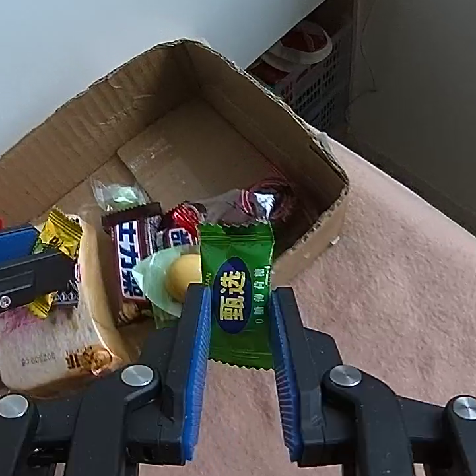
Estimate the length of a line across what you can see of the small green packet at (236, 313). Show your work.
Physical size ≈ 4.3 cm
Endpoints: (236, 225), (236, 364)
Size in pixels = 364 - 225 = 139 px
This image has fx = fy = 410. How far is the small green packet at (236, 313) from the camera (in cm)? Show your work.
Distance from the camera = focal length * physical size / size in pixels = 410 * 4.3 / 139 = 12.7 cm
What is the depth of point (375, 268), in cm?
23.2
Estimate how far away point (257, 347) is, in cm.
11.4
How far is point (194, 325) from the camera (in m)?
0.096
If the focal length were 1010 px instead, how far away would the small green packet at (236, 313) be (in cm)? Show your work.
Distance from the camera = focal length * physical size / size in pixels = 1010 * 4.3 / 139 = 31.2 cm
